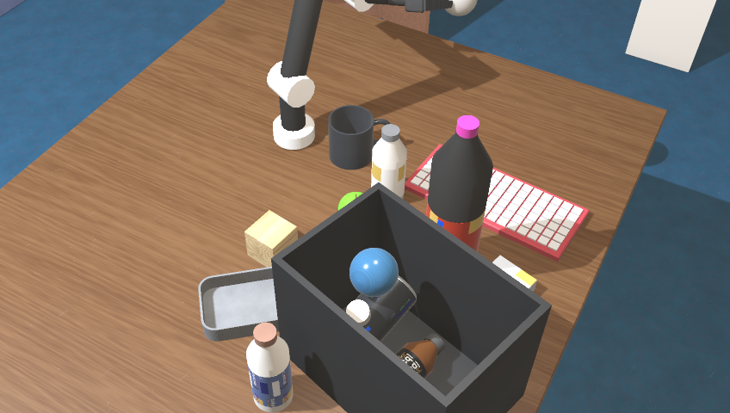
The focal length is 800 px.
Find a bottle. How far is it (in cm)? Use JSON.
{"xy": [460, 183], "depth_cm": 110.9}
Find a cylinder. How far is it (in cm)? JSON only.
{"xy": [359, 311], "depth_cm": 106.8}
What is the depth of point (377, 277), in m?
1.049
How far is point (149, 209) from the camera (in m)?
1.386
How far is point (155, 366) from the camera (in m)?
1.172
